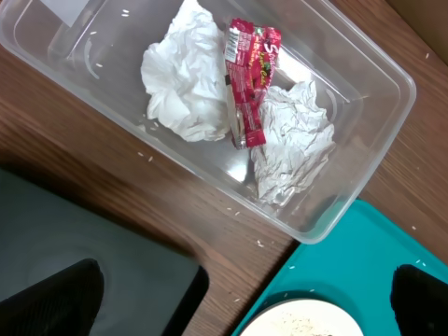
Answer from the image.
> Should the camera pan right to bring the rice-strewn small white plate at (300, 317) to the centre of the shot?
yes
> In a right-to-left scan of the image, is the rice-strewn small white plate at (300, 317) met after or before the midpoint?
before
